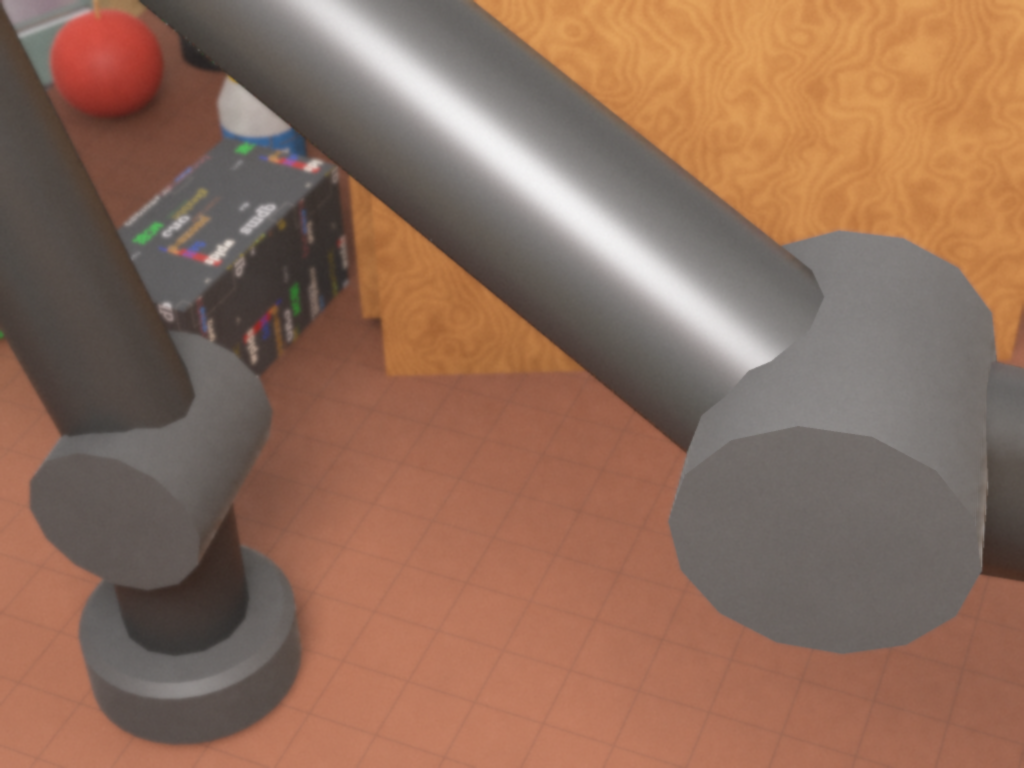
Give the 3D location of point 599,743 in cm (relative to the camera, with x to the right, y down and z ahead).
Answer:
(3.3, 13.8, 65.7)

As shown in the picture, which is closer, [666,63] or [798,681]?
[798,681]

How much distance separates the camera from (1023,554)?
1.250 feet

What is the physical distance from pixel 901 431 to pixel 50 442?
54.6cm

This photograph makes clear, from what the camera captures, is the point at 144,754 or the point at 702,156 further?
the point at 702,156

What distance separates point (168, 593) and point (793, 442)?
34.8 cm

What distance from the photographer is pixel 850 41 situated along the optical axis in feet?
2.360

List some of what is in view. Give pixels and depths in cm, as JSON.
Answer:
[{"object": "box", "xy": [243, 248], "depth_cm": 78.9}]

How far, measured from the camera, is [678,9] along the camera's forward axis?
709 millimetres

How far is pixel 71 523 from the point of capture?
0.598 m

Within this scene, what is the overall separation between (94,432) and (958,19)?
1.282ft

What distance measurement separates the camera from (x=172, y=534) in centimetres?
58.8

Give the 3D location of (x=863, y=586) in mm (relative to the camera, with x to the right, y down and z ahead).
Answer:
(73, 42, 357)

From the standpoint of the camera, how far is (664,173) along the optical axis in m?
0.372

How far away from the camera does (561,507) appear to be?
75.8 centimetres

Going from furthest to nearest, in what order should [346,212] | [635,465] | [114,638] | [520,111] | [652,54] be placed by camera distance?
[346,212]
[635,465]
[652,54]
[114,638]
[520,111]

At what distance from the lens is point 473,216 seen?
372 millimetres

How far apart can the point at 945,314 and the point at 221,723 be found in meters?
0.377
